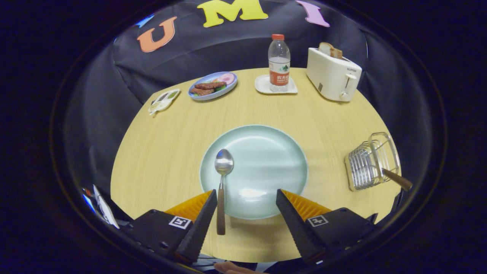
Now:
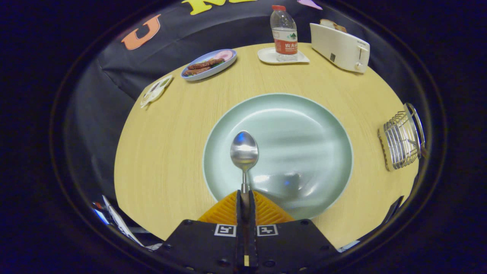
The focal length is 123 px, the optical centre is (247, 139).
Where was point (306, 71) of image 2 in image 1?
[293, 102]
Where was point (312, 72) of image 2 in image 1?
[297, 103]
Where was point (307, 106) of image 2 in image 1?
[281, 137]
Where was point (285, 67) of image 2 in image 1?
[275, 98]
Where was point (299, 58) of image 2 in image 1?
[289, 88]
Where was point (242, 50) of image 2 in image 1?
[244, 74]
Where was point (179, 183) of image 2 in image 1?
[177, 183]
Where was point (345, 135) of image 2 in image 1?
[305, 162]
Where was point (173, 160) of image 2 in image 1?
[175, 166]
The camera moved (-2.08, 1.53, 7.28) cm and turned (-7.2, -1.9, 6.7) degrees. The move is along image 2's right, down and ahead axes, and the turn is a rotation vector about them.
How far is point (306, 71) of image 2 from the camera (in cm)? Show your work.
Match in image 1: (293, 102)
Lens distortion: too large to triangulate
Depth by eye ≈ 23.5 cm
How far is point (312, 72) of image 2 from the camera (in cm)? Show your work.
Match in image 1: (297, 103)
Lens distortion: too large to triangulate
Depth by eye ≈ 23.0 cm
